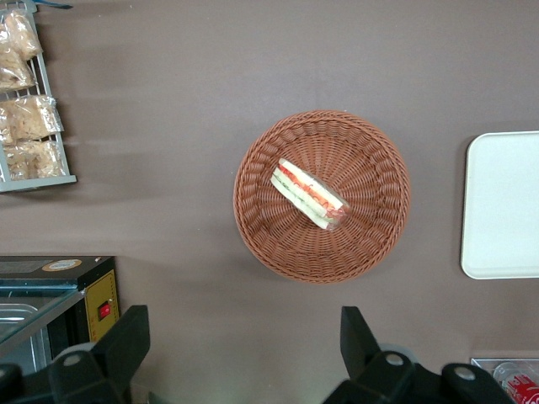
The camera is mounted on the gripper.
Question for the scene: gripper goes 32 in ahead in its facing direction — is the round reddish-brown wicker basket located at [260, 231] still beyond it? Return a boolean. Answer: false
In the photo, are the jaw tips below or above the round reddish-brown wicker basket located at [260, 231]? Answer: below
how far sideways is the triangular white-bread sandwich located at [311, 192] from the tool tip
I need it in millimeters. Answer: right 74 mm
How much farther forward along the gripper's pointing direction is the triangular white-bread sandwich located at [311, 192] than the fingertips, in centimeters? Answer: 33.9 cm
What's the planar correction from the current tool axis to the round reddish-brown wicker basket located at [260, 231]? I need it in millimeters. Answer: left 5 mm; down 64 mm
